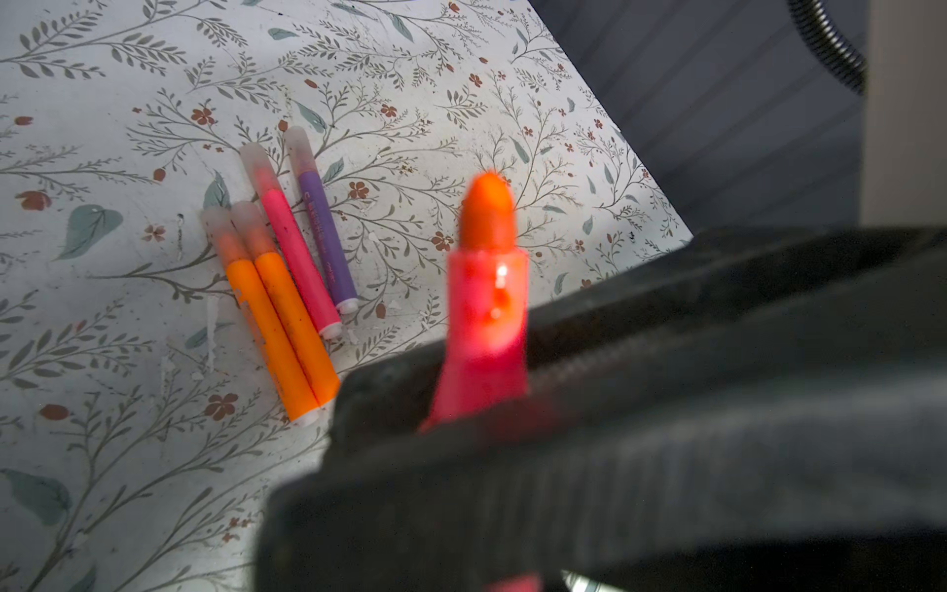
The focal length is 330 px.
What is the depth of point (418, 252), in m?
0.27
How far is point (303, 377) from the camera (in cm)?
19.3
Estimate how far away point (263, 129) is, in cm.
24.2
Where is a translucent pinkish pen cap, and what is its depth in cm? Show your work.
Location: (254, 157)
Edges: (249, 143), (268, 191)
Apparent span = √((268 − 249)² + (191 − 143)²) = 52 px
Physical span ≈ 3.6 cm
Depth = focal length × physical span ÷ apparent span = 330 × 3.6 ÷ 52 = 22.8 cm
